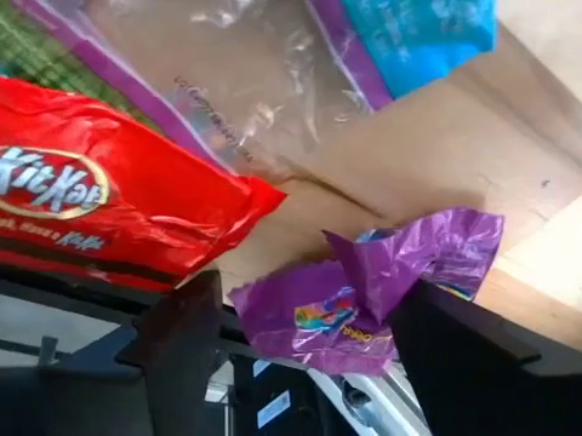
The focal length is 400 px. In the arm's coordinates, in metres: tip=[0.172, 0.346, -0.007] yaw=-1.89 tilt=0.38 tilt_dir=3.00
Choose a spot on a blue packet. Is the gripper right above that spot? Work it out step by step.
Blue packet: at (423, 29)
Spot straight below the gripper: (310, 285)
Offset right in the image ≈ 0.014 m
Offset up in the image ≈ 0.067 m
Image right, in the arm's axes = (cos(yaw), sin(yaw)) = (cos(-1.89), sin(-1.89)) = (-0.314, -0.949)
Image up, in the arm's axes = (-sin(yaw), cos(yaw)) = (0.949, -0.314)
Move = offset right · image right + offset up · image up = 0.014 · (-0.314, -0.949) + 0.067 · (0.949, -0.314) = (0.059, -0.034) m
Goal = tip + move = (0.172, 0.346) + (0.059, -0.034) = (0.231, 0.312) m
Length of the move = √(0.059² + (-0.034)²) = 0.068 m
Lined up (within 0.02 m)? 0.068 ≥ 0.02, so no
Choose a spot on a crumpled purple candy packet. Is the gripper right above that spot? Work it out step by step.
Crumpled purple candy packet: at (369, 291)
Spot straight below the gripper: (310, 285)
Offset right in the image ≈ 0.010 m
Offset up in the image ≈ 0.015 m
Image right, in the arm's axes = (cos(yaw), sin(yaw)) = (cos(-1.89), sin(-1.89)) = (-0.314, -0.949)
Image up, in the arm's axes = (-sin(yaw), cos(yaw)) = (0.949, -0.314)
Move = offset right · image right + offset up · image up = 0.010 · (-0.314, -0.949) + 0.015 · (0.949, -0.314) = (0.011, -0.014) m
Goal = tip + move = (0.172, 0.346) + (0.011, -0.014) = (0.183, 0.332) m
Length of the move = √(0.011² + (-0.014)²) = 0.018 m
Lined up (within 0.02 m)? 0.018 < 0.02, so yes
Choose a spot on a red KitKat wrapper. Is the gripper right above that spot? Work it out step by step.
Red KitKat wrapper: at (58, 182)
Spot straight below the gripper: (310, 285)
Offset right in the image ≈ -0.046 m
Offset up in the image ≈ 0.048 m
Image right, in the arm's axes = (cos(yaw), sin(yaw)) = (cos(-1.89), sin(-1.89)) = (-0.314, -0.949)
Image up, in the arm's axes = (-sin(yaw), cos(yaw)) = (0.949, -0.314)
Move = offset right · image right + offset up · image up = -0.046 · (-0.314, -0.949) + 0.048 · (0.949, -0.314) = (0.060, 0.029) m
Goal = tip + move = (0.172, 0.346) + (0.060, 0.029) = (0.232, 0.375) m
Length of the move = √(0.060² + 0.029²) = 0.067 m
Lined up (within 0.02 m)? 0.067 ≥ 0.02, so no
